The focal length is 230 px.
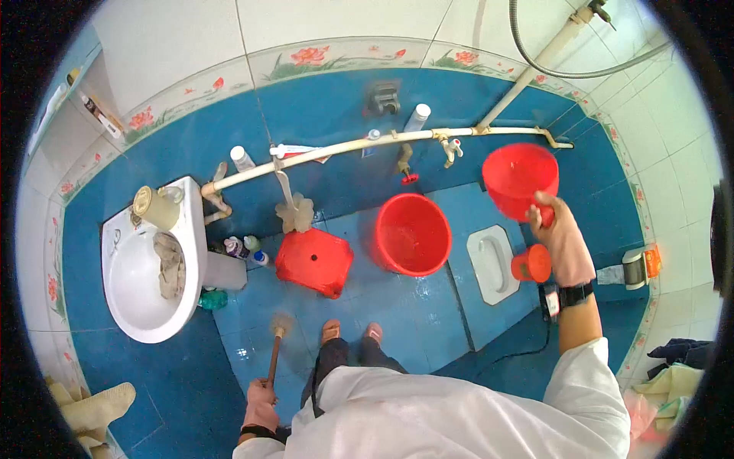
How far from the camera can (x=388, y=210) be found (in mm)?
942

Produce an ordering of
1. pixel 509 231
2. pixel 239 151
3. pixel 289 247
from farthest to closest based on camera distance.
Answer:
pixel 509 231 → pixel 289 247 → pixel 239 151

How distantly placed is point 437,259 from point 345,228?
0.543 m

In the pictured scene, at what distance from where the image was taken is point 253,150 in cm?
47.9

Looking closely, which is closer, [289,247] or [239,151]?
[239,151]

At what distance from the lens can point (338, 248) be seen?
40.62 inches

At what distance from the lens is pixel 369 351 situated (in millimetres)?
1070

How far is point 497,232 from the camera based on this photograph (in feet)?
4.715

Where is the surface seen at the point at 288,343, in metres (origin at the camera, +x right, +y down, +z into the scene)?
(-0.437, 0.541, 1.073)

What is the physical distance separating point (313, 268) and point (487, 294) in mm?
1081

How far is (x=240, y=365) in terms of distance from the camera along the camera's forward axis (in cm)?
100.7

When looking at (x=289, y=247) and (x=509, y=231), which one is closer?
(x=289, y=247)

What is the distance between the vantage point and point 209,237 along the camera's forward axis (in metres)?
0.860

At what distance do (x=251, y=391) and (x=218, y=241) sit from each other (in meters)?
0.745

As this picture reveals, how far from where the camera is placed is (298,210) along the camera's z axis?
804 mm

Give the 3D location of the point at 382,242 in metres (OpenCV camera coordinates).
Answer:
(0.038, 0.012, 0.943)

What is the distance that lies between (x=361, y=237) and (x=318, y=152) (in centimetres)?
80.4

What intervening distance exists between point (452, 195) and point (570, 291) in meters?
1.205

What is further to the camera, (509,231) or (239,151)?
(509,231)

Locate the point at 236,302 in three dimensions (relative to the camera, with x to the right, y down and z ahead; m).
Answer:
(-0.720, 0.332, 1.054)

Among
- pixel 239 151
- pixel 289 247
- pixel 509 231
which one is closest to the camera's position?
pixel 239 151

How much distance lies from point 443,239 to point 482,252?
60.8 centimetres

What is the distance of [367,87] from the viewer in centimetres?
42.4
